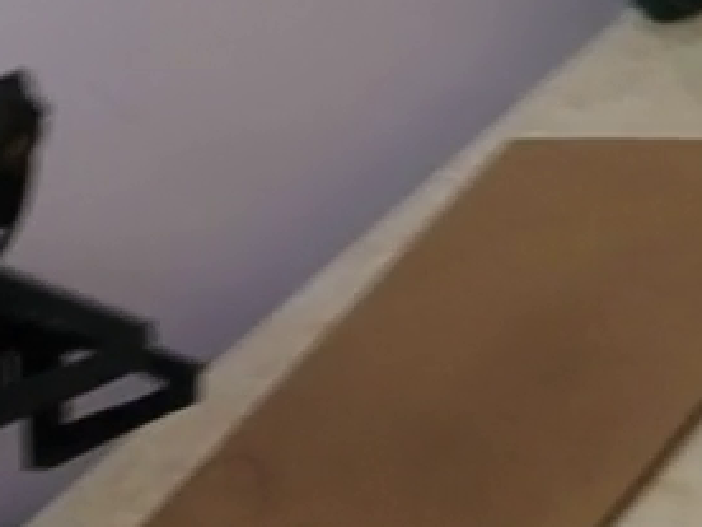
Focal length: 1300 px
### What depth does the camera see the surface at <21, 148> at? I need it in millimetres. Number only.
492

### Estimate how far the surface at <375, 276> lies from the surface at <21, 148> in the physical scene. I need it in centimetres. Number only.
31.0

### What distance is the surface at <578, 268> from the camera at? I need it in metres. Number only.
0.606

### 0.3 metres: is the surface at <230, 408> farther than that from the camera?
Yep.

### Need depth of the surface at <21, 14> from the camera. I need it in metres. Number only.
0.791

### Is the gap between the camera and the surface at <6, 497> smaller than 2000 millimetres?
Yep.

